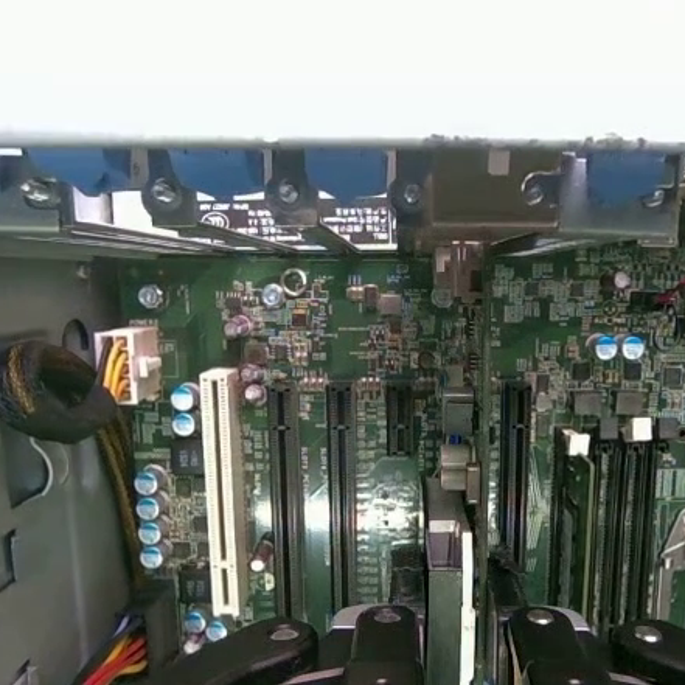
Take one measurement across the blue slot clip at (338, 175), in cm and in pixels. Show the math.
True size ~ 1.1 cm
Edge pixels: (308, 175), (385, 175)
Apparent size = 385 - 308 = 77 px
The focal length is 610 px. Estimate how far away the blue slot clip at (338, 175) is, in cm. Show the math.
Distance = focal length * true size / apparent size = 610 * 1.1 / 77 = 8.7 cm
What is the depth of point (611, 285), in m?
0.211
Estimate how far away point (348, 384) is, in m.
0.213
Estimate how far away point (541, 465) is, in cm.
22.1
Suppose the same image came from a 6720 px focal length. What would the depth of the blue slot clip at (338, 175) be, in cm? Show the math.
Distance = focal length * true size / apparent size = 6720 * 1.1 / 77 = 96.0 cm
